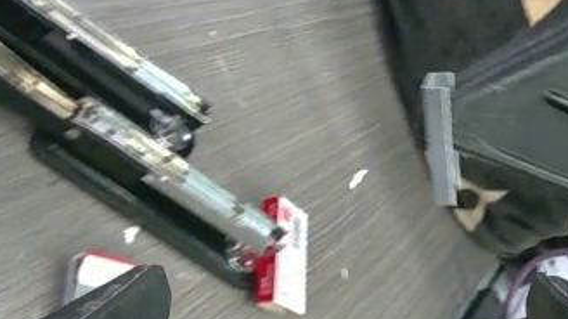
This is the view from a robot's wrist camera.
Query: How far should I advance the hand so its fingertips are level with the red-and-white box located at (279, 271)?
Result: 14.8 cm
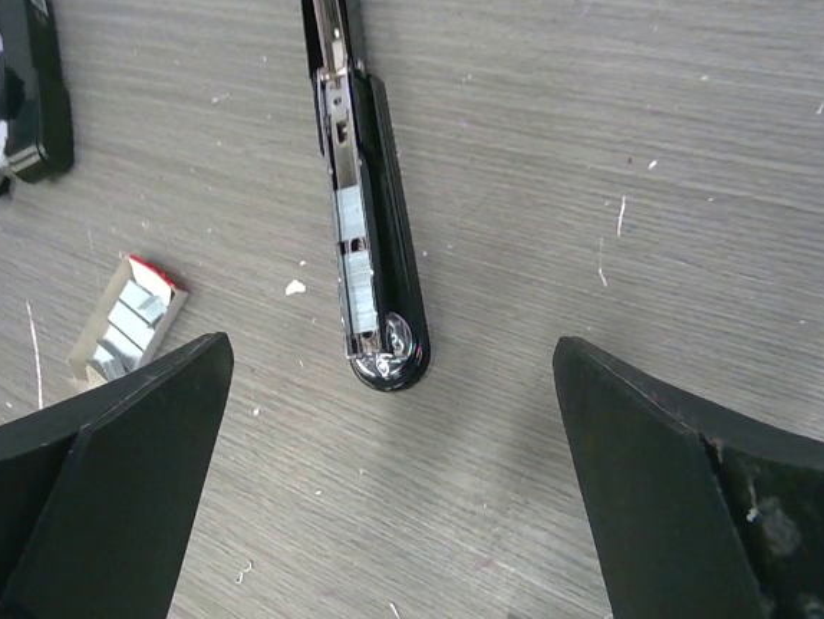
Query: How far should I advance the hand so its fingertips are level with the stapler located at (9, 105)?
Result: 21.1 cm
